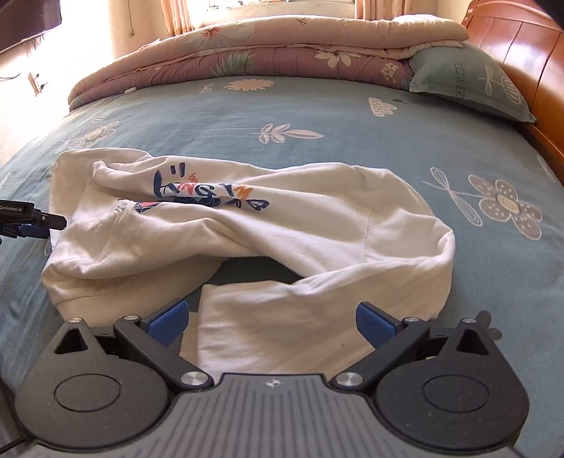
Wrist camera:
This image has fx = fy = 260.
farther from camera (pixel (264, 154) vs pixel (194, 85)):
Pixel (194, 85).
Euclidean distance pixel (343, 245) to pixel (207, 24):
2694 mm.
farther from camera (pixel (343, 245) vs pixel (408, 91)):
Pixel (408, 91).
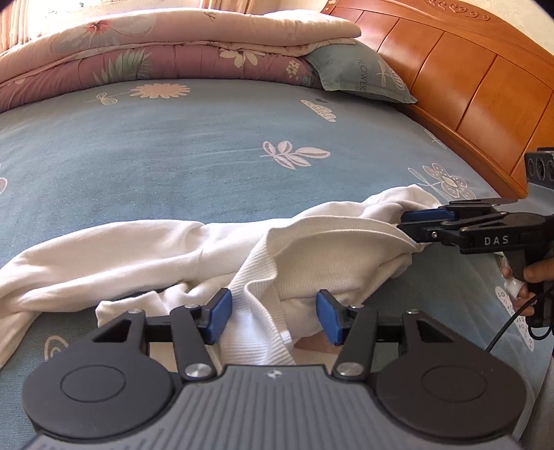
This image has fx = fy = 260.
farther from camera (pixel (284, 251) vs pixel (191, 157)):
Pixel (191, 157).
Euclidean distance pixel (191, 157) to pixel (322, 254):
247 mm.
farther from camera (pixel (396, 87) vs pixel (115, 254)):
Pixel (396, 87).
